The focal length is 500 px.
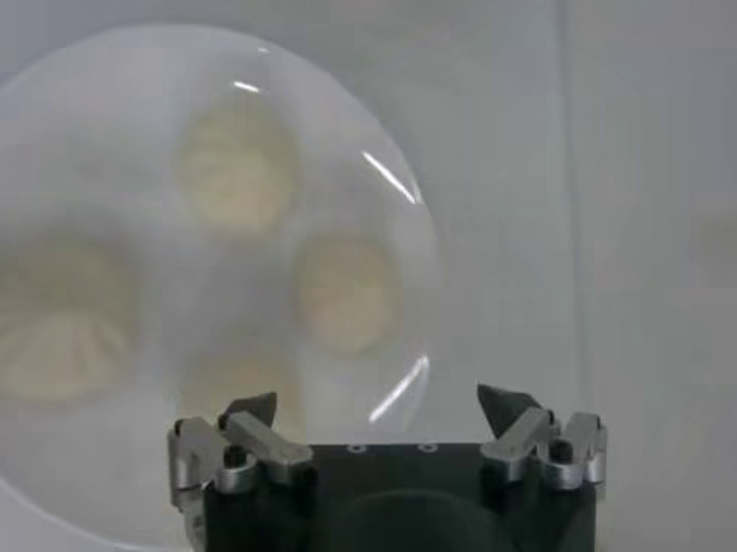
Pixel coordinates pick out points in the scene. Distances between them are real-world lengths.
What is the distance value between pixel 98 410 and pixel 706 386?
459 mm

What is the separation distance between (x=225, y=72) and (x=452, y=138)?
8.03 inches

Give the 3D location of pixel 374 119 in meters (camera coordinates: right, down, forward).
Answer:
(0.004, -0.123, 0.392)

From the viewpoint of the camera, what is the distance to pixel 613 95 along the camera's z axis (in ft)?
1.650

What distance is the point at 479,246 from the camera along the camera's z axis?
0.445m

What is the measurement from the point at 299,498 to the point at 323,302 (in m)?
0.219

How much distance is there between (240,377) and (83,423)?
0.091 metres

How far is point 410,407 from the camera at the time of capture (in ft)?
1.261

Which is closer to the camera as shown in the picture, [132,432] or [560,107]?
[132,432]

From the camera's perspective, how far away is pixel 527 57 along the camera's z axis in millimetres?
511

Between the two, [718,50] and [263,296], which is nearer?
[263,296]

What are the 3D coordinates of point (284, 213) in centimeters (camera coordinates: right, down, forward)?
(-5.9, -4.3, 34.3)

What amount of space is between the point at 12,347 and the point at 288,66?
0.251 metres

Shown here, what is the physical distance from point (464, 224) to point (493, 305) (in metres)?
0.077

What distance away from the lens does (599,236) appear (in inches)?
19.76

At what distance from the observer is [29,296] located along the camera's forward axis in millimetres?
260

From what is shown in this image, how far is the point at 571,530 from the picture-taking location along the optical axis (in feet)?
0.434

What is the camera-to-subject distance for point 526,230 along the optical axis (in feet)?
1.582

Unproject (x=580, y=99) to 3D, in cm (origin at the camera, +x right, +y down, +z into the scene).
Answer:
(22.5, -18.8, 53.2)

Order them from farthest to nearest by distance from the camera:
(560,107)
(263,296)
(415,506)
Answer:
(560,107) → (263,296) → (415,506)

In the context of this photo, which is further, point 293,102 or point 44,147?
point 293,102

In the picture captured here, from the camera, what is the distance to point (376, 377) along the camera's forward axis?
370 millimetres

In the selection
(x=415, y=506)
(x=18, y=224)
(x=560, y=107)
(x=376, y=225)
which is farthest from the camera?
(x=560, y=107)
